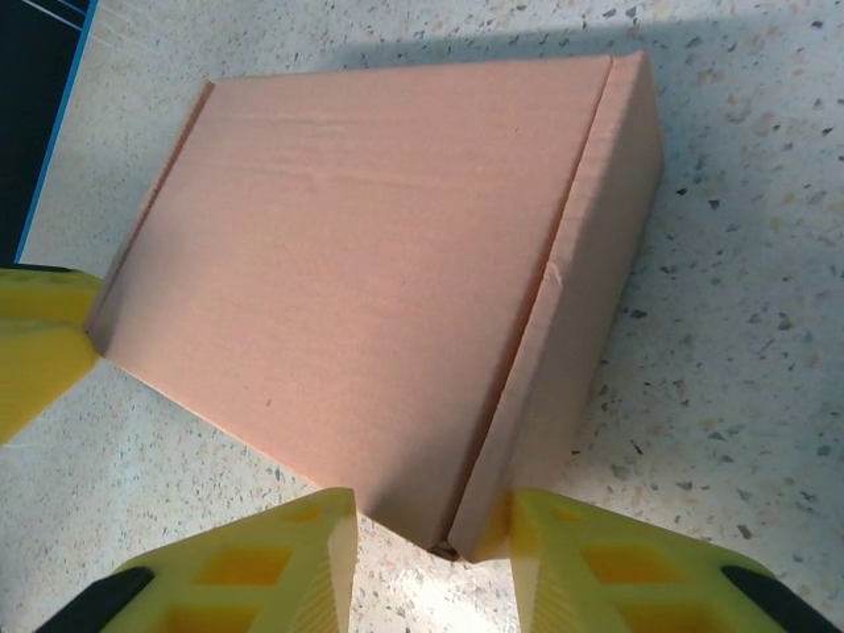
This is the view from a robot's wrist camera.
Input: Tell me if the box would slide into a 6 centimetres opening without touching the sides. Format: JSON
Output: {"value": false}
